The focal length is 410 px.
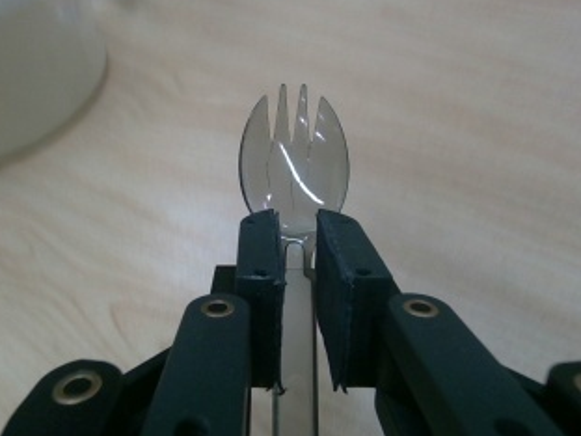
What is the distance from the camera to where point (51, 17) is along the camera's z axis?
176mm

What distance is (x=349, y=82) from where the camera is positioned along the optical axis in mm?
218

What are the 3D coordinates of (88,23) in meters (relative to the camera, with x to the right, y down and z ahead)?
(-0.110, -0.106, 0.212)

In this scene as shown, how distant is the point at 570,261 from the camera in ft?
0.518

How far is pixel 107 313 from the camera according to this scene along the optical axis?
0.539 feet

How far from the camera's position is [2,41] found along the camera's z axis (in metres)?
0.161

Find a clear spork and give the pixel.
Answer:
(293, 166)

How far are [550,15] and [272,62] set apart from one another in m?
0.152

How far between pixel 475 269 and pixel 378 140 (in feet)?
0.239

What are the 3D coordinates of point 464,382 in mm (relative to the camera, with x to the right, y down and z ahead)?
(22, 21, 54)

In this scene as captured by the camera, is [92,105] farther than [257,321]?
Yes

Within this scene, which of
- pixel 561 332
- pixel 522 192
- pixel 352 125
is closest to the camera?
pixel 561 332

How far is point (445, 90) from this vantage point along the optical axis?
0.208 m

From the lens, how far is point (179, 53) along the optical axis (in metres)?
0.247

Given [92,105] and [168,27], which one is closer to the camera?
[92,105]

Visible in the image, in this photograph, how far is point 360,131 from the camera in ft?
0.654

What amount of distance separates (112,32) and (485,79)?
9.17 inches

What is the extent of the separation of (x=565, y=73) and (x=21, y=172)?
28.4 centimetres
